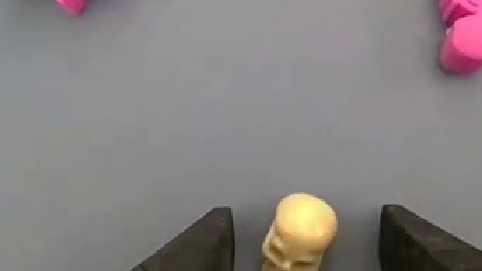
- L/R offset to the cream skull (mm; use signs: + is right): -4
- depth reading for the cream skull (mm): 99
